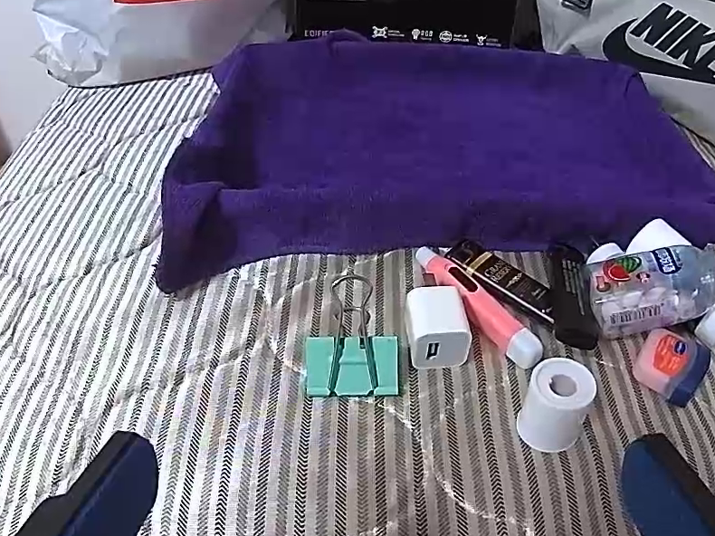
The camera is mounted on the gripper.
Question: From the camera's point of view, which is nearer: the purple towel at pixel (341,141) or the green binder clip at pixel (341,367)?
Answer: the green binder clip

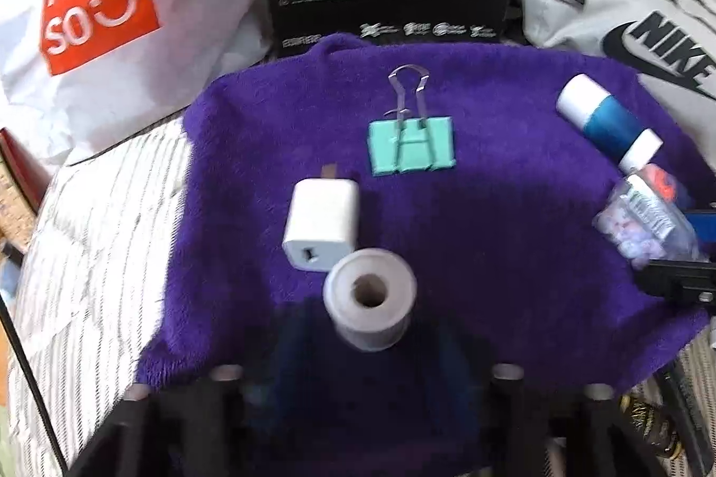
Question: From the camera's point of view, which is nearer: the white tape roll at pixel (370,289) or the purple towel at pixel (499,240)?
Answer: the white tape roll

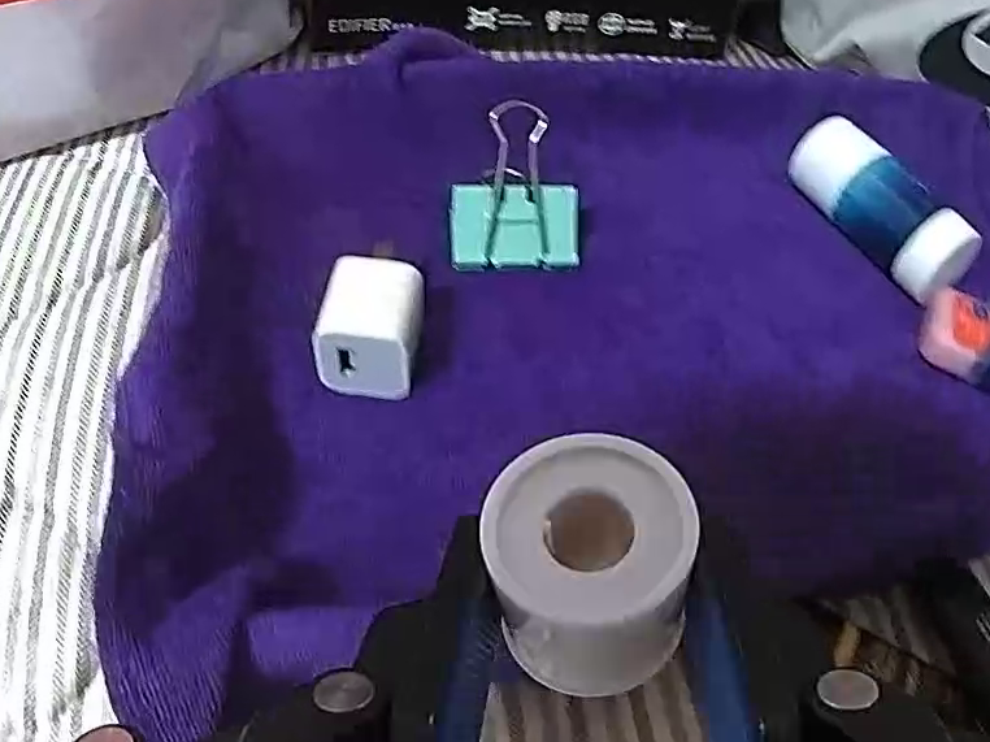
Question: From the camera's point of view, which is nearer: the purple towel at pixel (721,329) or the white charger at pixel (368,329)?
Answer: the white charger

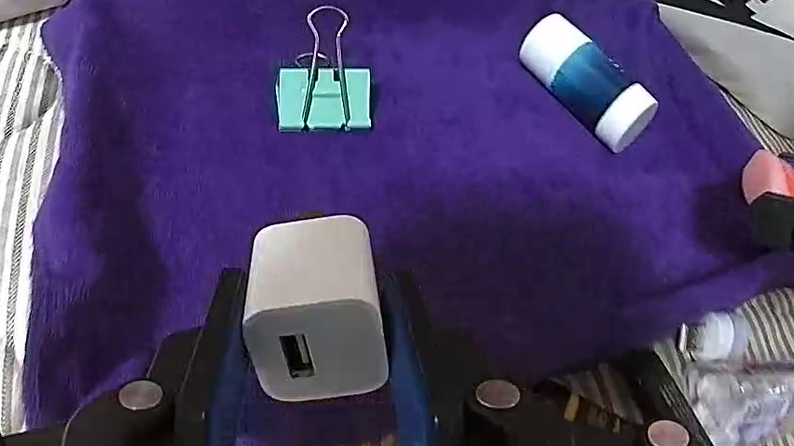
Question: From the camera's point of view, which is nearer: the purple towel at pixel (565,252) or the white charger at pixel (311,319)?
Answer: the white charger

